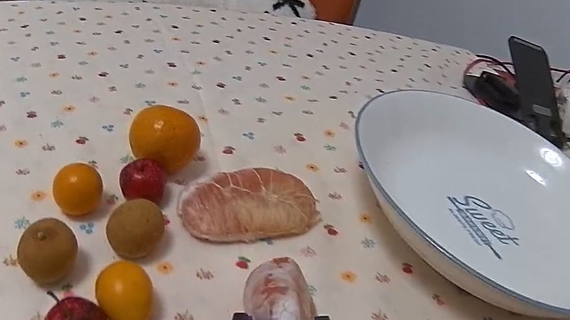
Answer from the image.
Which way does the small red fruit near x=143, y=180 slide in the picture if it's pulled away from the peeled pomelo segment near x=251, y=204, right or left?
left
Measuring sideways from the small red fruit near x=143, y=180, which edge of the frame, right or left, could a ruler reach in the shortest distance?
left
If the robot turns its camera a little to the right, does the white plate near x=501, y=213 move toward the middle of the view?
yes
